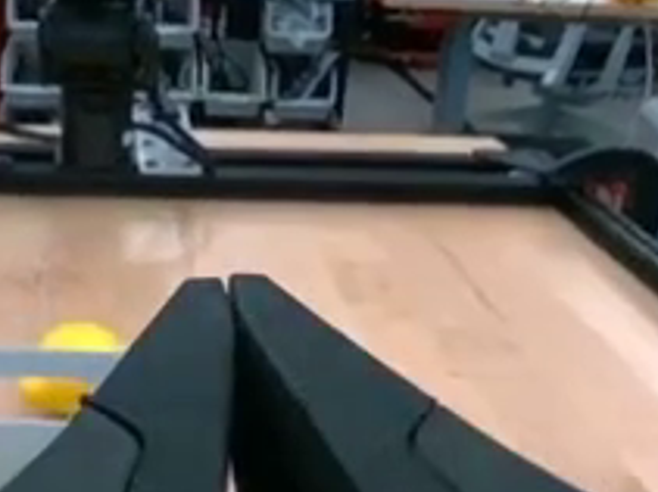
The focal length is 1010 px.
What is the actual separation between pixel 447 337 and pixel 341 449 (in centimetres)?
54.9

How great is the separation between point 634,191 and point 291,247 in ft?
1.023

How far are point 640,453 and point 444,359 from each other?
108mm

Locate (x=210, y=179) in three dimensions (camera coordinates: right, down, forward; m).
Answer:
(-0.092, -0.051, 0.756)

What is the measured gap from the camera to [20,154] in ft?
2.455

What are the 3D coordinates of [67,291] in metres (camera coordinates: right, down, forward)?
(-0.161, 0.028, 0.599)

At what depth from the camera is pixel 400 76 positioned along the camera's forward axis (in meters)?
3.704

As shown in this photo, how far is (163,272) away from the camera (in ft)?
2.094

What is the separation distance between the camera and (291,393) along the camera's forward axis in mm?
78

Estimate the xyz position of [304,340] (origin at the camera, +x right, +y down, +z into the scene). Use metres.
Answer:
(-0.003, 0.008, 0.087)

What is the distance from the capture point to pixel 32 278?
604mm

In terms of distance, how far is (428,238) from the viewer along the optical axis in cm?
73.9

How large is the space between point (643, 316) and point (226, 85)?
174.9cm

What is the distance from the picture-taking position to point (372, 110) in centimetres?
331.3

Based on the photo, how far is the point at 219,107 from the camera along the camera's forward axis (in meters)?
2.227

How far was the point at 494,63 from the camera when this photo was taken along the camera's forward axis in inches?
124.99
